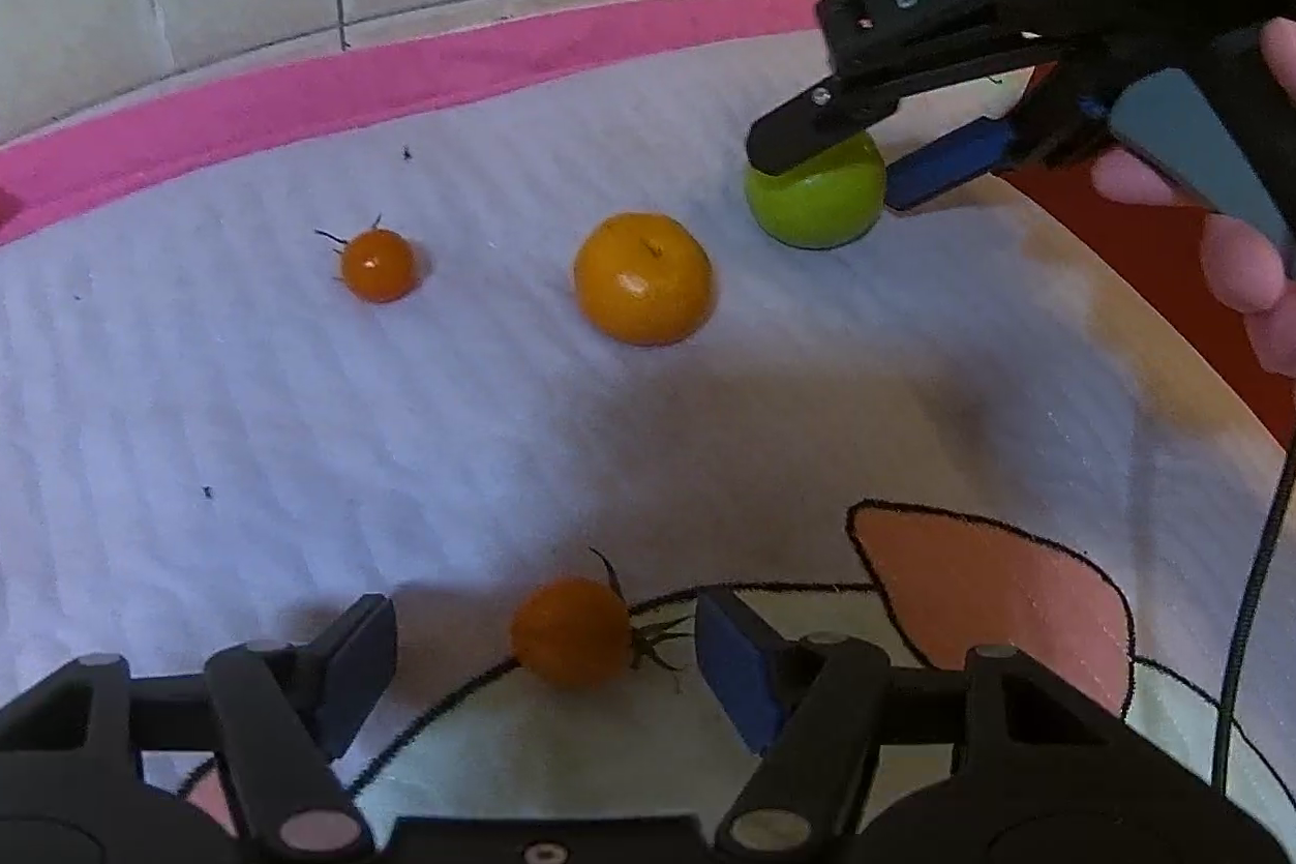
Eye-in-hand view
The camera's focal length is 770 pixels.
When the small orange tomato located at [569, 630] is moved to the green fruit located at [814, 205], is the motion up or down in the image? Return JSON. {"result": "up"}
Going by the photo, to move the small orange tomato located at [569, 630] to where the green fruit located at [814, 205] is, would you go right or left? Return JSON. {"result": "right"}
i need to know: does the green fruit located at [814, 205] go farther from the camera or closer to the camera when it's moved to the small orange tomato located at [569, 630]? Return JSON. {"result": "closer"}
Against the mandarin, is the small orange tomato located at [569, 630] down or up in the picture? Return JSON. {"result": "down"}
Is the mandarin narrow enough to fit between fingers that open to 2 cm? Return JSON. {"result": false}
